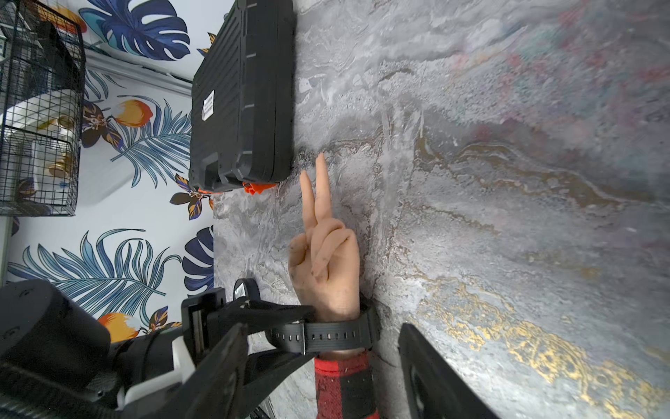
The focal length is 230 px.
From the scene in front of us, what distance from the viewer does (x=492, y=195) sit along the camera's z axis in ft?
0.559

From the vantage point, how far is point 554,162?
0.147 metres

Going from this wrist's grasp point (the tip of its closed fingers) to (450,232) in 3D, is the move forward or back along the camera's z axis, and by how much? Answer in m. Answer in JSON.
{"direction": "forward", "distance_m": 0.095}

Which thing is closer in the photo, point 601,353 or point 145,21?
point 601,353

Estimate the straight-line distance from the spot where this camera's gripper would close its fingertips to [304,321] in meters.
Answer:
0.134

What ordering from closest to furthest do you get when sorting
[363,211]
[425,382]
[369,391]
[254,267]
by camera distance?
[425,382]
[369,391]
[363,211]
[254,267]

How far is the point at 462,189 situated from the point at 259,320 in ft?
0.648

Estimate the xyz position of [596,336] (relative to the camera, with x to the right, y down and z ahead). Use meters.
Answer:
(0.151, 0.068, 0.131)

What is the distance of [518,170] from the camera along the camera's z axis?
16.0 cm

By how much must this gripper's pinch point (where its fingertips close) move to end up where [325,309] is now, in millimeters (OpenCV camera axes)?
(0, 42, 129)

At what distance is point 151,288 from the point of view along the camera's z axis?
636mm

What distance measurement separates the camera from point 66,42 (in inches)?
20.17

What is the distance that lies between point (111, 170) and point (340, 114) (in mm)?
650

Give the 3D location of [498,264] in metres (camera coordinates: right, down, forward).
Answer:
(0.123, 0.039, 0.165)

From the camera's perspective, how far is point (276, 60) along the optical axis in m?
0.339

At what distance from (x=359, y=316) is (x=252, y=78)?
1.014 ft

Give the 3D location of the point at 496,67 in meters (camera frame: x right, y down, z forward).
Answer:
(0.127, -0.095, 0.173)

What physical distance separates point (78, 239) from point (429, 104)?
0.776 metres

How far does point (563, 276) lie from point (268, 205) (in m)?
0.378

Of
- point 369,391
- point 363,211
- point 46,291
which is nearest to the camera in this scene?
point 46,291

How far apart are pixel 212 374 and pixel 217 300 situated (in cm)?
15.7

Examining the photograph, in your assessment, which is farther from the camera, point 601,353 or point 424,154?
point 424,154

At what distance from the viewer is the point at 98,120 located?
0.595 meters

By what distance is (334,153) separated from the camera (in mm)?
301

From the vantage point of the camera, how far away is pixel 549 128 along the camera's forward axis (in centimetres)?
14.9

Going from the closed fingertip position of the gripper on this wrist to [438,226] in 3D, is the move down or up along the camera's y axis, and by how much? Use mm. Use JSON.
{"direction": "up", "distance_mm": 34}

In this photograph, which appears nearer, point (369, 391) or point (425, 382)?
point (425, 382)
